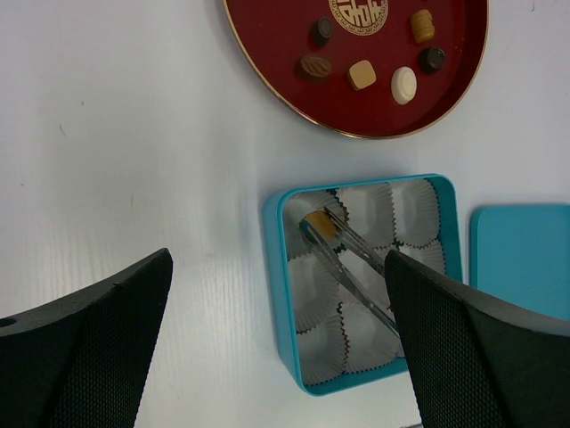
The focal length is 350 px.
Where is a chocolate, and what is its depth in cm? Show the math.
Location: (321, 30)
Edge pixels: (313, 40), (331, 22)
Span in pixels = sqrt((331 - 313)**2 + (40 - 22)**2) = 25 px
True span ~ 2.5 cm
Depth = focal length * true span / span in pixels = 350 * 2.5 / 25 = 35.0 cm
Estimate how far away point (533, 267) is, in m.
0.444
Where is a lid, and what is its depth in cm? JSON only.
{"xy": [519, 242], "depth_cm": 43.6}
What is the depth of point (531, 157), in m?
0.441
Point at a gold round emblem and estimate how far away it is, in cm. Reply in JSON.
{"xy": [362, 20], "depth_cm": 36.8}
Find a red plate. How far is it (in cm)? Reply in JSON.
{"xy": [272, 28], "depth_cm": 33.7}
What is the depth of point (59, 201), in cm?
29.3
